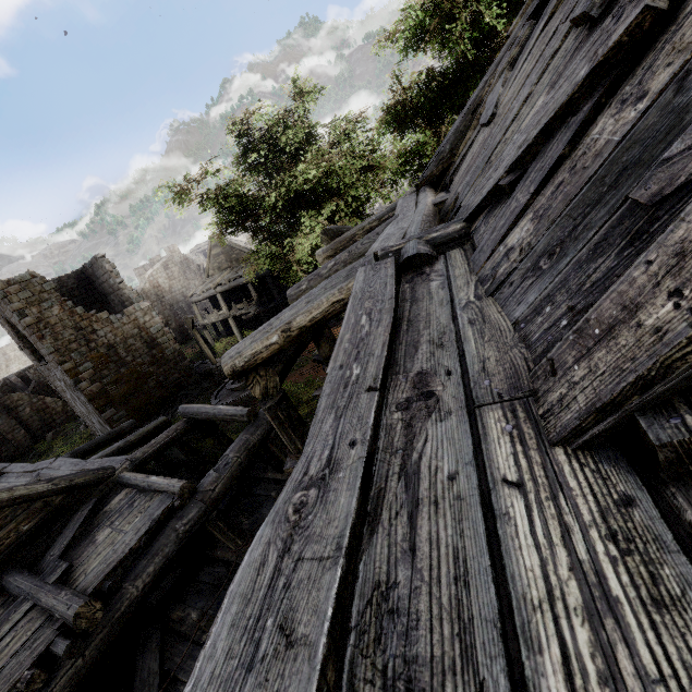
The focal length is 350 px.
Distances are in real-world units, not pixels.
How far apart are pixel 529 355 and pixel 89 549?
326 inches

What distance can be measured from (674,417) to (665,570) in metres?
0.36

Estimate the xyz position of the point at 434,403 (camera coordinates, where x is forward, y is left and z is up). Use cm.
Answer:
(151, -38, -25)

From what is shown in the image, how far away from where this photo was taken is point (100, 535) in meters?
6.68

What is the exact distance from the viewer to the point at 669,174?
117cm

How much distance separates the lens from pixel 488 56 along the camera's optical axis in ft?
35.6

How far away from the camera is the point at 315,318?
3.99 m

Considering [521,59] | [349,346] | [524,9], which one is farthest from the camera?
[524,9]

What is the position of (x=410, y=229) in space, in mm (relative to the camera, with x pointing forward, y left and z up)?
(3930, -725, 1316)

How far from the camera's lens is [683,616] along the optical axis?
0.68 m

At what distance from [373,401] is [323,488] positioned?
1.49ft

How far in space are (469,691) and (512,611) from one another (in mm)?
182

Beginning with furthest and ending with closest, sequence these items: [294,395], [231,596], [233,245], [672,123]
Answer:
[233,245]
[294,395]
[672,123]
[231,596]

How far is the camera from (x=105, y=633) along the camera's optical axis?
17.8ft

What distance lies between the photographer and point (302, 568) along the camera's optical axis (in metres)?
1.06

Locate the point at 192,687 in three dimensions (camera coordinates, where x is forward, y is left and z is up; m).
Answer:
(0.90, 0.39, -0.88)

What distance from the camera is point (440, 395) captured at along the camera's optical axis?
60.5 inches

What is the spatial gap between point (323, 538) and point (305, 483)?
27 cm

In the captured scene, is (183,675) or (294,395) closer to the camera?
(183,675)

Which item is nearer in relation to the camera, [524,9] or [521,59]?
[521,59]

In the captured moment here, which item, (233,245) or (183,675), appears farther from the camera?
(233,245)

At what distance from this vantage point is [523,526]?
0.94 m

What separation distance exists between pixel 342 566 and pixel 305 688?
28 cm
